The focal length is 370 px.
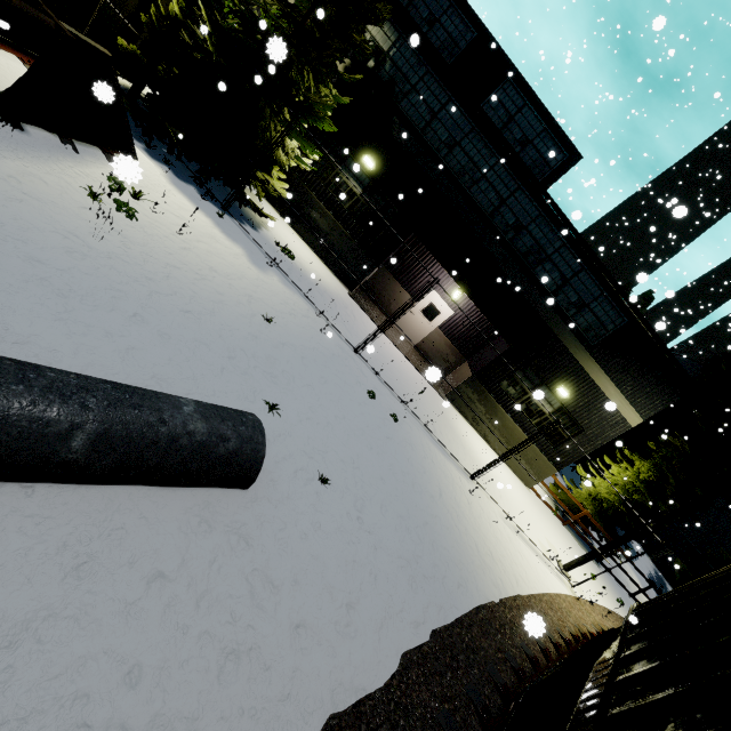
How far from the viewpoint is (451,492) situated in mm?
9352

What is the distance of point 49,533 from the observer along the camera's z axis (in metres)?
2.71

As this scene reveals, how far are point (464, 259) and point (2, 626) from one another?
14.6 m

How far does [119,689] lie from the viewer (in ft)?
8.09

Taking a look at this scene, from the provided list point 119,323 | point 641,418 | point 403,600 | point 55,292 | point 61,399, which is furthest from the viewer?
point 641,418

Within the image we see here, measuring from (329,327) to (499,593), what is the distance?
758cm

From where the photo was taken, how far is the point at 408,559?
5996mm

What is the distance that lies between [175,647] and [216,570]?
69cm

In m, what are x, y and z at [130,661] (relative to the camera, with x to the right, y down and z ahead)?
(-1.67, 2.10, 2.60)

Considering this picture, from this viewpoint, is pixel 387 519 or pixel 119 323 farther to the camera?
pixel 387 519

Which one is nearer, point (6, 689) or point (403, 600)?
point (6, 689)

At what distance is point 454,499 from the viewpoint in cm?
916

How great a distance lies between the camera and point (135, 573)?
2.95m

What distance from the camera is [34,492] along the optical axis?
2.80 meters

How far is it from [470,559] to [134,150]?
10.9 meters

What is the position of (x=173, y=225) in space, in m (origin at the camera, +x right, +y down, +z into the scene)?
(-3.84, -2.79, 7.30)

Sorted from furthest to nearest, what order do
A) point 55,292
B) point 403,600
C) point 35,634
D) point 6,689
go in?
1. point 403,600
2. point 55,292
3. point 35,634
4. point 6,689

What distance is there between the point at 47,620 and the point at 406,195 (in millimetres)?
14421

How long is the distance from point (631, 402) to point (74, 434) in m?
17.9

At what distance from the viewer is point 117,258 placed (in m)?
5.33

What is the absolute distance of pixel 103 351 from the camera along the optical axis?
411 centimetres

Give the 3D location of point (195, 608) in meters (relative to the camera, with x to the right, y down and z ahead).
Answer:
(-1.46, 2.09, 3.14)

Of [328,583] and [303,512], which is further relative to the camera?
[303,512]
